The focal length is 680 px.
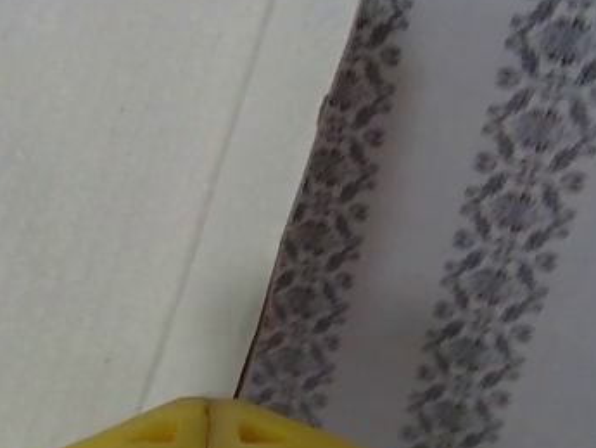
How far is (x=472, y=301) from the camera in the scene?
526 mm

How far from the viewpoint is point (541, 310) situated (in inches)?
20.22

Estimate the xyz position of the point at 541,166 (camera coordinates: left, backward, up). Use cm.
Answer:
(-16.0, -47.5, 3.9)

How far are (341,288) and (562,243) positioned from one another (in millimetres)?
162

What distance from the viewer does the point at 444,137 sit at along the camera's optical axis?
19.07 inches

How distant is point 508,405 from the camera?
550 mm

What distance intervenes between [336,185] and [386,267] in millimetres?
73

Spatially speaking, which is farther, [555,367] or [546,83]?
[555,367]

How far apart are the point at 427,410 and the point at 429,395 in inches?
0.60

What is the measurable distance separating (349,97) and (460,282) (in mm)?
159

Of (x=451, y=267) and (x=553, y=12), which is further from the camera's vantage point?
(x=451, y=267)

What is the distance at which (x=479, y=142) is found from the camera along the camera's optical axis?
1.571 feet

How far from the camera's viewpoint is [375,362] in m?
0.570

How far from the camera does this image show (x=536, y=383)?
537mm

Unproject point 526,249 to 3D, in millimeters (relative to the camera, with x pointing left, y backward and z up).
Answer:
(-156, -499, -17)

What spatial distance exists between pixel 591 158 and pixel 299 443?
1.418ft

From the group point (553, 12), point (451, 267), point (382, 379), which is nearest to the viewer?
point (553, 12)

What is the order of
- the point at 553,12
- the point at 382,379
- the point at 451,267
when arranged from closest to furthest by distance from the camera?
1. the point at 553,12
2. the point at 451,267
3. the point at 382,379

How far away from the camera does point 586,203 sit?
0.476m

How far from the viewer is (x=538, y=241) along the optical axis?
49.5cm

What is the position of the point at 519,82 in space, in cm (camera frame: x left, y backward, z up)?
(-14.2, -45.7, 9.2)

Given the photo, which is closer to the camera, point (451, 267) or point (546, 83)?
point (546, 83)

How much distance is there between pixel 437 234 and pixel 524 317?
8.5 centimetres
